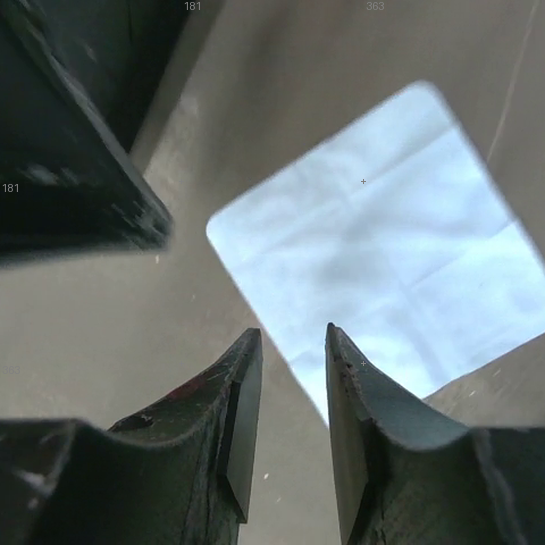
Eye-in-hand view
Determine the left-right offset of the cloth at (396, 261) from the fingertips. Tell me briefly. 50 mm right, approximately.
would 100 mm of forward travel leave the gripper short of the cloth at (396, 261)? No.
